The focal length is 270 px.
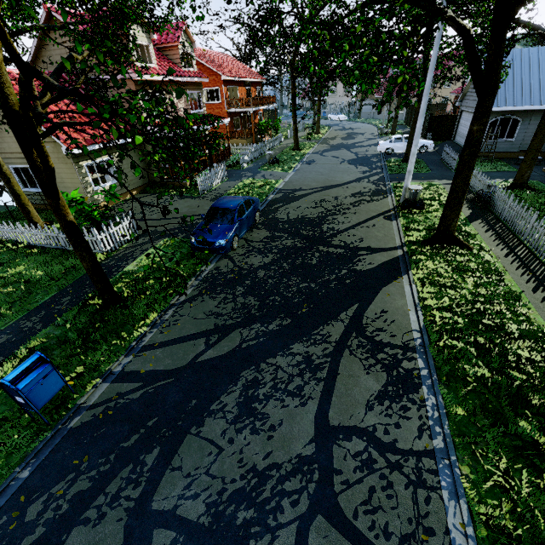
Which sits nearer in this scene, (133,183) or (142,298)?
(142,298)

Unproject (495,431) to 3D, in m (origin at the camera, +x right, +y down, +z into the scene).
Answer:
(3.90, 2.78, 4.77)

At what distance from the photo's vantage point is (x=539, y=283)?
800cm

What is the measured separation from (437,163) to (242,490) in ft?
77.8

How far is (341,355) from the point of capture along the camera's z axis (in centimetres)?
639

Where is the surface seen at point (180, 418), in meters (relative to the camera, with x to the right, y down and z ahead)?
(-1.79, 2.86, 5.33)

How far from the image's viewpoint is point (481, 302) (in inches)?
297

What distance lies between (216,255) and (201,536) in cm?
829

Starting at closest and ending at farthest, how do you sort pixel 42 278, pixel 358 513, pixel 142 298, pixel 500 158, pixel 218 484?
pixel 358 513 → pixel 218 484 → pixel 142 298 → pixel 42 278 → pixel 500 158

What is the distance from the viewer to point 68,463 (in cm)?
477

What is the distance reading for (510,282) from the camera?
816cm

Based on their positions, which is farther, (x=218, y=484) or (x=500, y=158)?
(x=500, y=158)

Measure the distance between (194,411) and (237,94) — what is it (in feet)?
126

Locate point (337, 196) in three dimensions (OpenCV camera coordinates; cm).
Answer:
(380, -445, 1591)

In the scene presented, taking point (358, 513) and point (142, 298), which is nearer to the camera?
point (358, 513)

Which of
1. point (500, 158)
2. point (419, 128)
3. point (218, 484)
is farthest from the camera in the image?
point (500, 158)

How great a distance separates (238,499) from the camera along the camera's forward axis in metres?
4.21

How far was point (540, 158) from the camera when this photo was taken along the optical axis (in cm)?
1795

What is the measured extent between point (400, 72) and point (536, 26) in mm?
12640

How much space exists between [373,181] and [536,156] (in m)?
7.81

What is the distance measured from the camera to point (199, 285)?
9125 millimetres

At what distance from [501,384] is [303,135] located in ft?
126

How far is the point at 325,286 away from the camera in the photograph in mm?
8664
